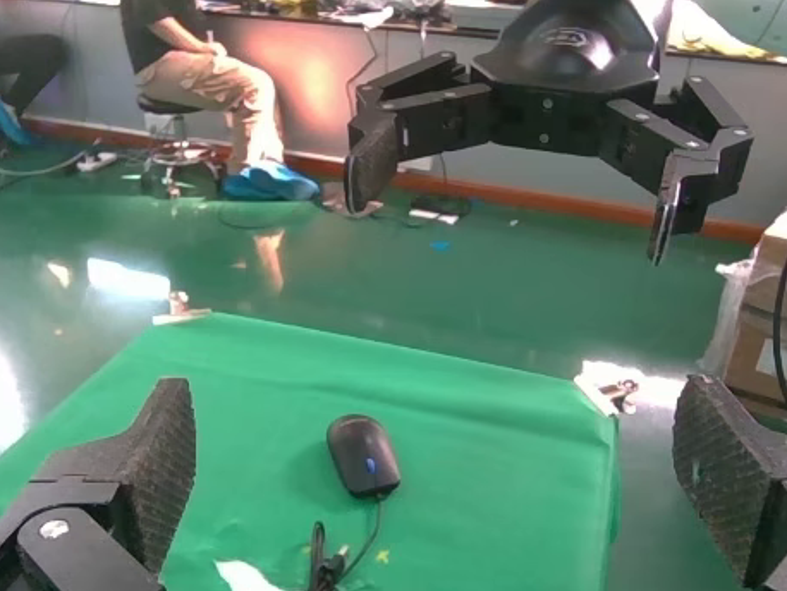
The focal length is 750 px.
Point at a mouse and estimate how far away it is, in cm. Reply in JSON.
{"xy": [363, 456], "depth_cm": 67.7}
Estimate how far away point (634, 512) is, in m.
1.544
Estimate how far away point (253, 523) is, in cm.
64.2
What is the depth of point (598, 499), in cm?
67.8
